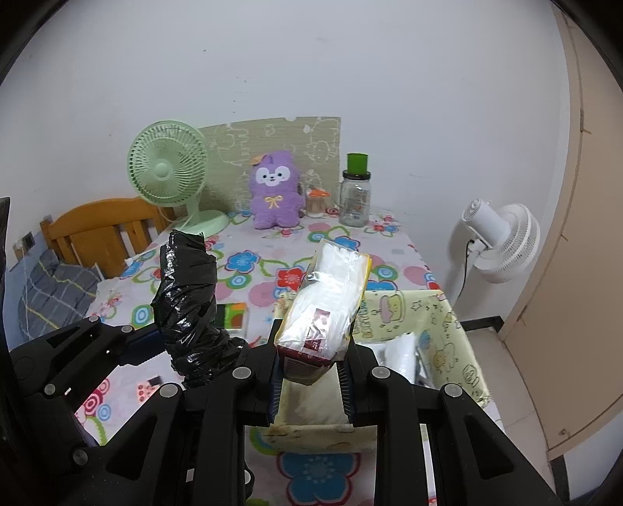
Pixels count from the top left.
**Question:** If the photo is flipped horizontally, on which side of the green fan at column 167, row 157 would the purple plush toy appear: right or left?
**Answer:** left

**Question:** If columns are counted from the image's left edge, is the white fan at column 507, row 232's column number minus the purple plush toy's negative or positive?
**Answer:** positive

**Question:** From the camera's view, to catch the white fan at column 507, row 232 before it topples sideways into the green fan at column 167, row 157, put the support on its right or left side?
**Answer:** left

